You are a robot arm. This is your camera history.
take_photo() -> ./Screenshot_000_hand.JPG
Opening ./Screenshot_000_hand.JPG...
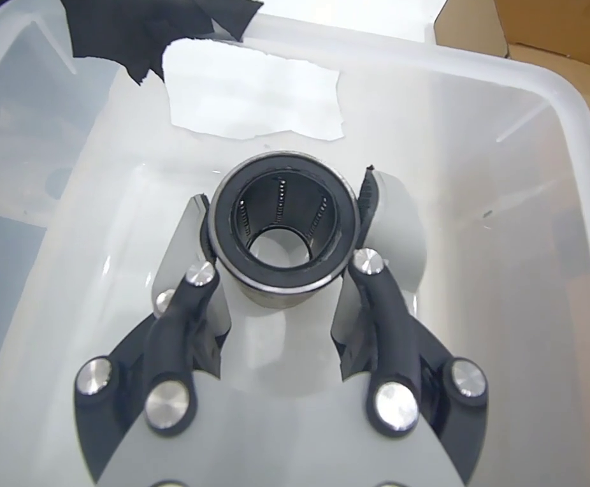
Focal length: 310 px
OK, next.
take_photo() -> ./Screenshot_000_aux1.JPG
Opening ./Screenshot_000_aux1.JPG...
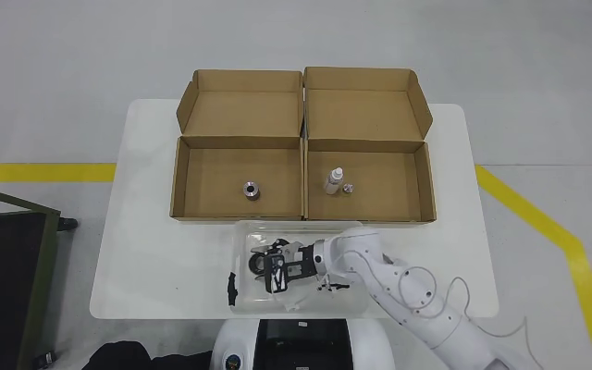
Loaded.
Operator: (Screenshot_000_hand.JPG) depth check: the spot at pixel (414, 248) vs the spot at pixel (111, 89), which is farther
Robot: the spot at pixel (111, 89)
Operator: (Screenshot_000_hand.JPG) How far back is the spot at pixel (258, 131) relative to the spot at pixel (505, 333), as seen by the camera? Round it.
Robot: roughly 3 cm
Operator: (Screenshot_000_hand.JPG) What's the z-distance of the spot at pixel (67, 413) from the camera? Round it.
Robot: roughly 14 cm
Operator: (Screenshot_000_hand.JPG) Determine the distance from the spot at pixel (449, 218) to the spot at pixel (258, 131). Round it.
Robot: roughly 11 cm
